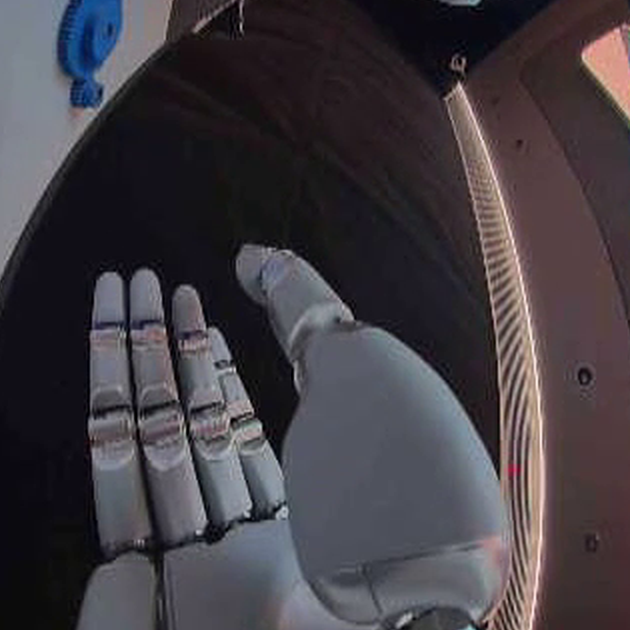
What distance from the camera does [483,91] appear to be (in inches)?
83.11

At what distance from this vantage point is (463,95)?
2340 mm

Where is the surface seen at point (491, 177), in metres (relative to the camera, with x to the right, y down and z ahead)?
(1.470, -0.965, 1.947)

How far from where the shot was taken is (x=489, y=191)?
1923mm

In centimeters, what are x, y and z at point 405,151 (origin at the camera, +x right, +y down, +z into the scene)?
(49.4, -73.1, 138.0)

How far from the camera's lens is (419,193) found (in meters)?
1.329

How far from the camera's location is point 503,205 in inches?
72.22

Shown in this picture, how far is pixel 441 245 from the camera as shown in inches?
52.56

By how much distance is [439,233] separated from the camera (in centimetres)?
135.3

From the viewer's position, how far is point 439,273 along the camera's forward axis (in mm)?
1236

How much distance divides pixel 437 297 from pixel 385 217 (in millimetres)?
379

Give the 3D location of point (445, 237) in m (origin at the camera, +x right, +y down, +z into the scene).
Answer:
(0.710, -0.355, 1.394)

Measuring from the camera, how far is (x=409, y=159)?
4.525 feet
